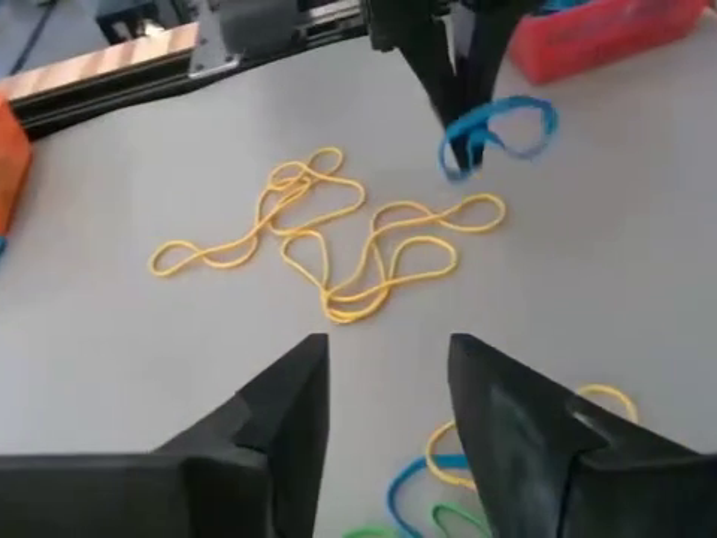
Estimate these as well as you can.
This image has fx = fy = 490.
Is point (63, 160) located more distant from the camera compared to point (341, 384)? (Y/N)
Answer:
Y
How far from the camera would you say point (209, 203) is?
Answer:
364mm
If you stretched a string from point (63, 160) straight to point (187, 203), how long would it be?
Answer:
173mm
